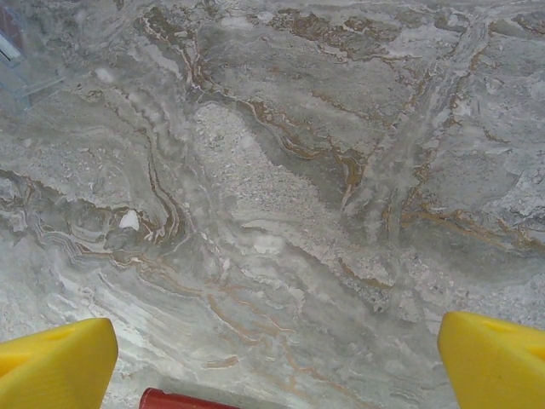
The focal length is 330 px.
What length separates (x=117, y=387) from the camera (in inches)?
10.16

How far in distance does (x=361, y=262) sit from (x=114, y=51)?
348 mm

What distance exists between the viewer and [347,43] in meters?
0.291

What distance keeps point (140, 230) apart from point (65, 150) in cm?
13.9

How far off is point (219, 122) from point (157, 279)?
148mm

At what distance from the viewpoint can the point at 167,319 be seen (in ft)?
0.862

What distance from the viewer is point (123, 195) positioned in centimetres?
31.0

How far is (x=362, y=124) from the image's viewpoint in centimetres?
26.5

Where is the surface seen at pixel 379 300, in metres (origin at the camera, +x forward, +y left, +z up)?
(0.225, -0.072, -0.065)

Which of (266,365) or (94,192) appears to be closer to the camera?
(266,365)

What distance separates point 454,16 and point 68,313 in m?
0.413

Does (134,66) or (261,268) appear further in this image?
(134,66)

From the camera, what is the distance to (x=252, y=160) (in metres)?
0.283

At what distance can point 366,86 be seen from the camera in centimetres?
27.4

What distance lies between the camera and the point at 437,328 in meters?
0.211

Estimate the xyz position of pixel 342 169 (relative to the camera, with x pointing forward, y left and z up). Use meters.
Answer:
(0.259, -0.054, 0.028)

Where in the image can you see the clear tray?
(14, 50)

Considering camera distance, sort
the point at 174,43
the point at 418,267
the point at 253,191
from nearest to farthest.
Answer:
the point at 418,267
the point at 253,191
the point at 174,43
